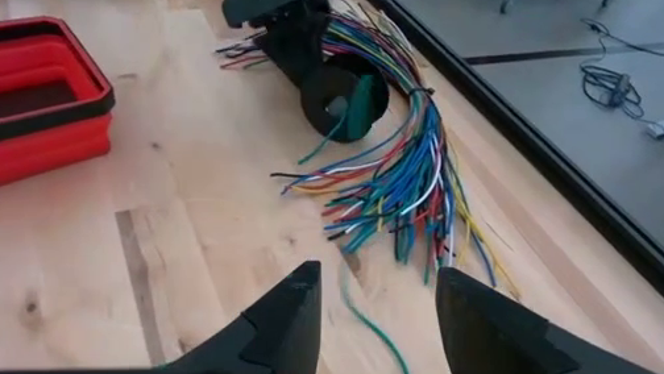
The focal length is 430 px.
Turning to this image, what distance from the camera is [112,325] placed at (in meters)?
0.23

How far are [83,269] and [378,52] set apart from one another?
0.35 m

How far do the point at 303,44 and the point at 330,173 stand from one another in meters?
0.11

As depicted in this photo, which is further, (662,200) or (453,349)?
(662,200)

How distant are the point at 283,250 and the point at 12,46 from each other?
25.3 centimetres

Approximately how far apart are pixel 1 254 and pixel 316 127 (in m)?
0.24

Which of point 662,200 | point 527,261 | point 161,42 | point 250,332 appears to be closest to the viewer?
point 250,332

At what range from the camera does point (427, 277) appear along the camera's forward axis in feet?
0.96

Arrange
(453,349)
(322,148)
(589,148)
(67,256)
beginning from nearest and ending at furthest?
(453,349)
(67,256)
(322,148)
(589,148)

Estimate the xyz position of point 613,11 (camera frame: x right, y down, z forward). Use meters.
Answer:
(2.113, -1.319, 3.189)

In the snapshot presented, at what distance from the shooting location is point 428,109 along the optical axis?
398 millimetres

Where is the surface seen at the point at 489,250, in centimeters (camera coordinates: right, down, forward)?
(11.9, 4.8, 31.5)

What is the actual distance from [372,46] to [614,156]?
1.84 m

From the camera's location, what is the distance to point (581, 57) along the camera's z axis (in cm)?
252.5

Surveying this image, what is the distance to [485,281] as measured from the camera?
301 millimetres

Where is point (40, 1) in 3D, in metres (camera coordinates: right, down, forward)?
(-0.290, -0.184, 0.438)

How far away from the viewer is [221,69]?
0.42 m

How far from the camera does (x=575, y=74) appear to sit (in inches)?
92.14

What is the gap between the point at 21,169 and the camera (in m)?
0.28

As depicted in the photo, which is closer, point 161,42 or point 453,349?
point 453,349

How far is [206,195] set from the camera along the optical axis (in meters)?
0.31

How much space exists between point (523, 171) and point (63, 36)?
40.1 centimetres

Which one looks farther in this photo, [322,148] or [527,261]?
[322,148]
